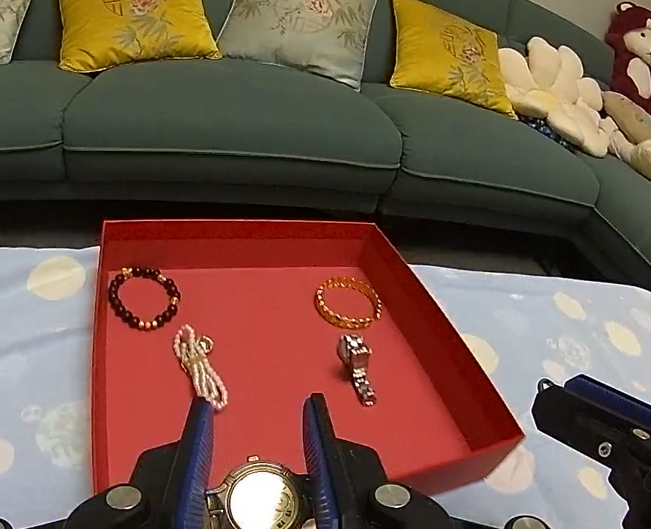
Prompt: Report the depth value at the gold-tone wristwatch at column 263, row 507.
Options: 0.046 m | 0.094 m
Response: 0.094 m

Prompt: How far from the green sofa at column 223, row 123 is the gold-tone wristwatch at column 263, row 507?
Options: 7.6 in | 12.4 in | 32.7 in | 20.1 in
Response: 32.7 in

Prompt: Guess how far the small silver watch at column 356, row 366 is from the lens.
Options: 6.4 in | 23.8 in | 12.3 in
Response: 12.3 in

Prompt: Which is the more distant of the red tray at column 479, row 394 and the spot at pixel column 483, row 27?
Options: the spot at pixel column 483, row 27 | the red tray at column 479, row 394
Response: the spot at pixel column 483, row 27

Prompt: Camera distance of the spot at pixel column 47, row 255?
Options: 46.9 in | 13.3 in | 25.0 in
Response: 13.3 in

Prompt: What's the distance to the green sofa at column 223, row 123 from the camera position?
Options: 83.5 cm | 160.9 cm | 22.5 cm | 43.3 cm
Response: 83.5 cm

